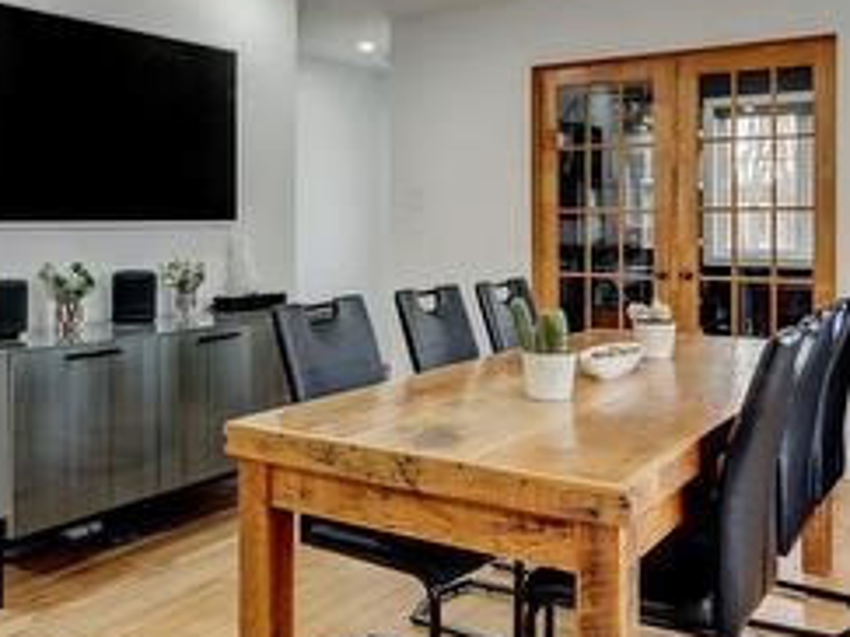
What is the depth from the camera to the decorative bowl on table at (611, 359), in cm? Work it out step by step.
Opposite edges: (579, 364), (642, 357)
Physical size across the view ≈ 16.7 cm
Size in pixels = √((642 - 579)² + (364 - 357)²) = 63 px
Focal length ≈ 1010 px
Distance from the camera = focal length × physical size / size in pixels = 1010 × 16.7 / 63 = 267.7 cm
